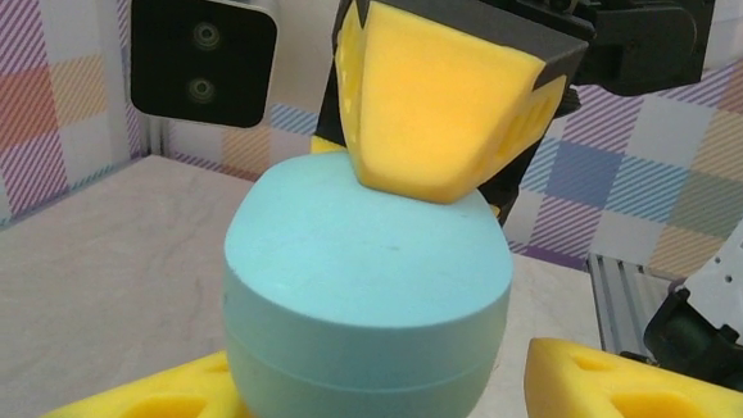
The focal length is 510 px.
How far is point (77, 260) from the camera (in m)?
0.563
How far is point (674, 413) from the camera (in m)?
0.067
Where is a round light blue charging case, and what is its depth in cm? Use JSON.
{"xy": [366, 296], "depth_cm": 5.4}
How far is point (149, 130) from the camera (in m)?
0.834
